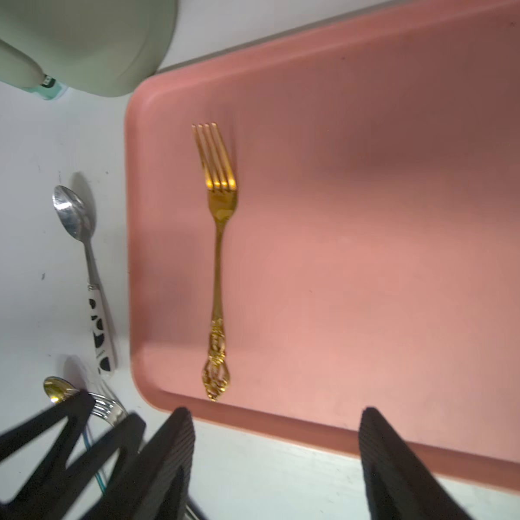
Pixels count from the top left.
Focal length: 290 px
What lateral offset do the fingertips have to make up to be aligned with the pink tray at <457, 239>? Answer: 11.2 cm right
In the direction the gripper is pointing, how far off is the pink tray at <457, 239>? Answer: 10.5 cm
